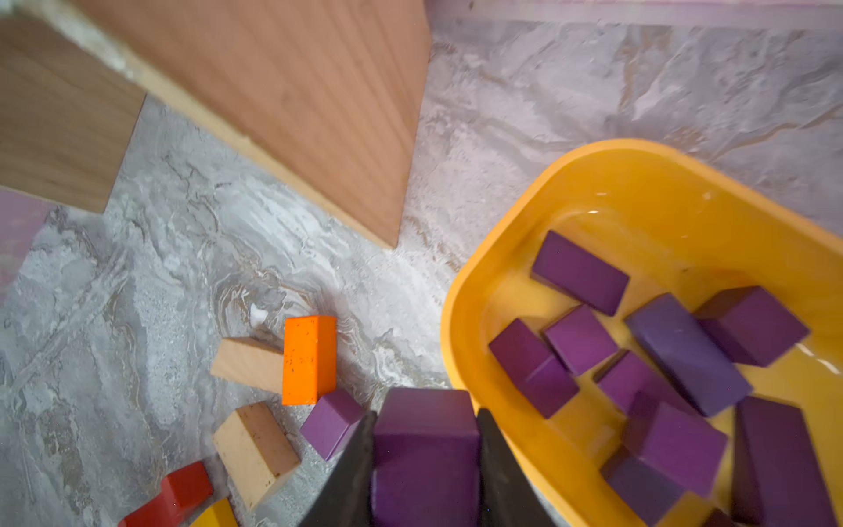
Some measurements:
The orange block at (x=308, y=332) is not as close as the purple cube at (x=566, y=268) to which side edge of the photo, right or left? Right
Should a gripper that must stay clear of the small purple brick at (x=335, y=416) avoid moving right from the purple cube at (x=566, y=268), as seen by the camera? No
